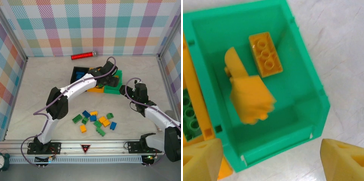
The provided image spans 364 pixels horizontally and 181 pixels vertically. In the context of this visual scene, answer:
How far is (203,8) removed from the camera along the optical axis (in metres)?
0.236

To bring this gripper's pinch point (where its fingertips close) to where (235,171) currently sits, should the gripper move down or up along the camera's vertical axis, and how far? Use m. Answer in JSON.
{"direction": "down", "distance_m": 0.059}

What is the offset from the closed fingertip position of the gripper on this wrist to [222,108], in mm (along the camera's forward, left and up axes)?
(72, 57, 15)

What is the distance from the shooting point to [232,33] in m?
0.194

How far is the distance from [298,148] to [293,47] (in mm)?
148

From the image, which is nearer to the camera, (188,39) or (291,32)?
(188,39)

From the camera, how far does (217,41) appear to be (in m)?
0.199

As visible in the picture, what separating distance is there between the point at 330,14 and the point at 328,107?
0.671 feet

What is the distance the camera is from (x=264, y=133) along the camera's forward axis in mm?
216

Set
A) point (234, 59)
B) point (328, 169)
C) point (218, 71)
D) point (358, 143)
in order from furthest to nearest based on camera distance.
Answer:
point (358, 143) → point (218, 71) → point (234, 59) → point (328, 169)

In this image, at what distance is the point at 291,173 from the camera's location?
0.217 metres

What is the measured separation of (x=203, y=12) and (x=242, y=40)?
7.3cm

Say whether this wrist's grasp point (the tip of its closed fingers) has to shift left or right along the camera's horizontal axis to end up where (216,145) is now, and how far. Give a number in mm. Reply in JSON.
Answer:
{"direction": "left", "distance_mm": 31}

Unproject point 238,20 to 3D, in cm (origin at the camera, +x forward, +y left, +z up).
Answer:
(17.4, 4.1, 8.3)

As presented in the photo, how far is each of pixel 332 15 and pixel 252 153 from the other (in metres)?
0.275

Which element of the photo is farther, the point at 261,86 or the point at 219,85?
the point at 219,85

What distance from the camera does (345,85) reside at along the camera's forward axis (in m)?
0.258

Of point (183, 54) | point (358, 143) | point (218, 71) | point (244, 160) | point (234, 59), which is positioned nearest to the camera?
point (183, 54)

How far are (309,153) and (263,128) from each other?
0.082 meters

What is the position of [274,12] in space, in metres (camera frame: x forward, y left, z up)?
(0.178, -0.001, 0.094)

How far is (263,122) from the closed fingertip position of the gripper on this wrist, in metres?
0.127

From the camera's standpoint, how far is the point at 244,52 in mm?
232

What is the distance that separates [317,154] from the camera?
0.749ft

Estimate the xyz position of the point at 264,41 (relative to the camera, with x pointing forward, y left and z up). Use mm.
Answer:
(211, 13, 70)

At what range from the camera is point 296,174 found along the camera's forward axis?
0.218m

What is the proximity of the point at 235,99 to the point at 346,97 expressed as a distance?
0.626 feet

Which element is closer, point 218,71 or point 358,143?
point 218,71
